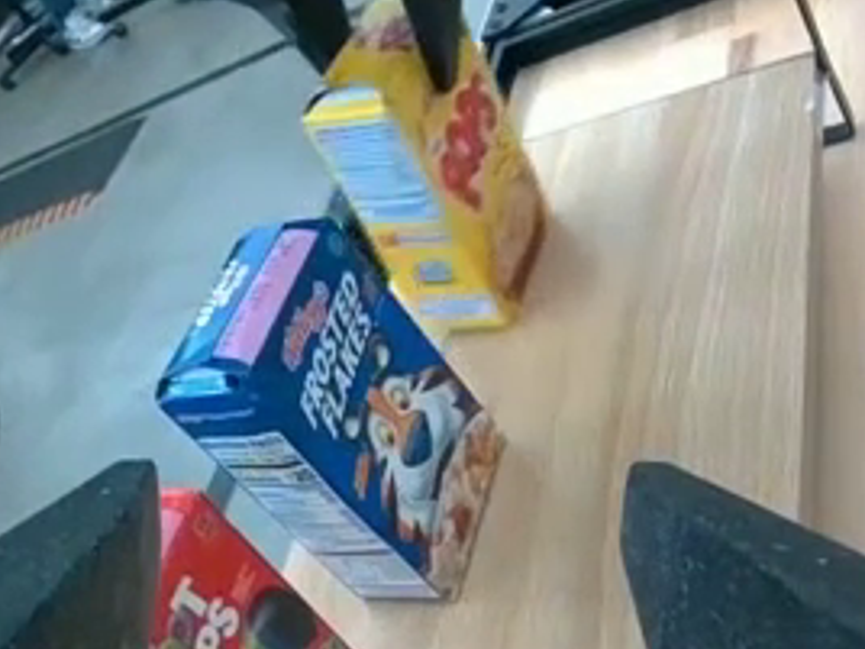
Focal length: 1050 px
The blue box seen at [314, 395] measures 80 millimeters across.
Relative to the camera, the yellow box seen at [424, 150] sits at a depth of 394 millimeters.
The estimate for the length of the yellow box seen at [424, 150] is 132 millimeters.
